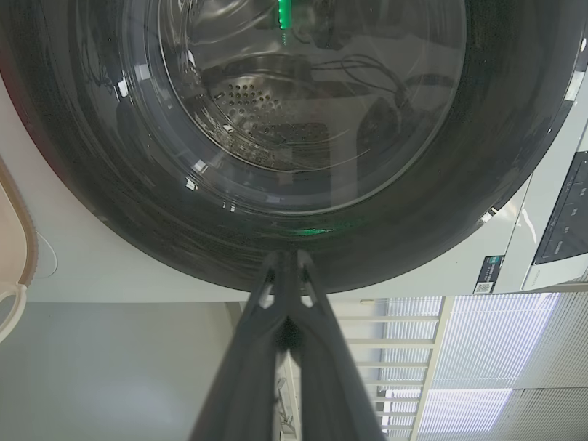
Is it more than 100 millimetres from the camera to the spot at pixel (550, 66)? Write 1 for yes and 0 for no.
1
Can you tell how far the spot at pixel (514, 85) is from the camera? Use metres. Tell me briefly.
The depth of the spot at pixel (514, 85) is 0.314 metres.
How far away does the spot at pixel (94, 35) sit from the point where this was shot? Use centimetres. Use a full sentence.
Seen from the camera, the spot at pixel (94, 35) lies at a depth of 31.0 centimetres.
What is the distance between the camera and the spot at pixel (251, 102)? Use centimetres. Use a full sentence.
Seen from the camera, the spot at pixel (251, 102) lies at a depth of 40.2 centimetres.
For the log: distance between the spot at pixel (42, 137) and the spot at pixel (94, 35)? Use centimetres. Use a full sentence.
Between the spot at pixel (42, 137) and the spot at pixel (94, 35), the distance is 11.6 centimetres.
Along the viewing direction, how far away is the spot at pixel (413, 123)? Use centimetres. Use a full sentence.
The spot at pixel (413, 123) has a depth from the camera of 37.7 centimetres.
